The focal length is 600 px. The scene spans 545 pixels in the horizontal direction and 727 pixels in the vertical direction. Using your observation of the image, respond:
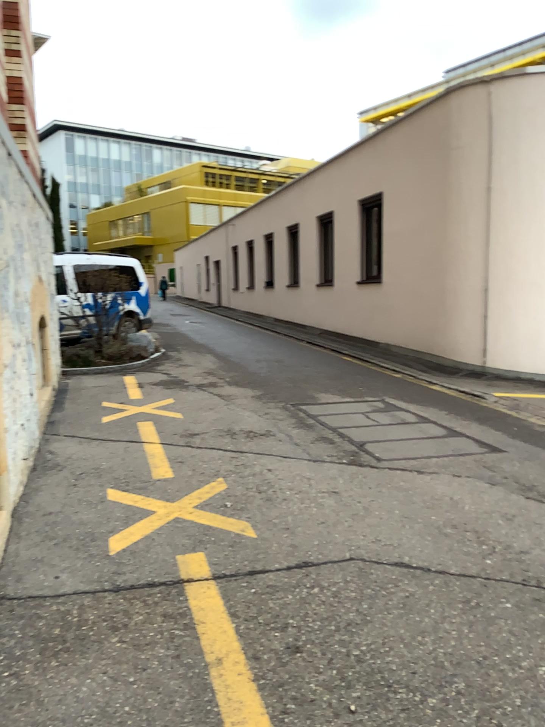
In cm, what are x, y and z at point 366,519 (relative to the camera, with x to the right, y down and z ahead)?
(57, 99, 362)

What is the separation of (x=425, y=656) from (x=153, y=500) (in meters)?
2.03

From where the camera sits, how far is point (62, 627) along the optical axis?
2453mm

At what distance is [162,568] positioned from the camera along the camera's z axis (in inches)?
116

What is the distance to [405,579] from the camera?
114 inches

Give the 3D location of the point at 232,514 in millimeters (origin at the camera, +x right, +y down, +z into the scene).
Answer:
(-235, 967, 3656)

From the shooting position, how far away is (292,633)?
245cm

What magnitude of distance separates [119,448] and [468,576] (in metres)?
2.95

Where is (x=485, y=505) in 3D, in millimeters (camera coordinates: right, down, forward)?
(1382, 968, 3867)

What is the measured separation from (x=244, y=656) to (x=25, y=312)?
2.93 m

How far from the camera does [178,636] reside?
2418mm

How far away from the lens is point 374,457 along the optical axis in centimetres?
488

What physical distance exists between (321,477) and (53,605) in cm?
220

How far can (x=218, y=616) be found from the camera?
256 cm

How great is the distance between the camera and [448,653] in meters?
2.33

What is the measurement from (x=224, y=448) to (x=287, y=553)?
1.87 metres

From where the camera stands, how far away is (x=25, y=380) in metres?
4.11
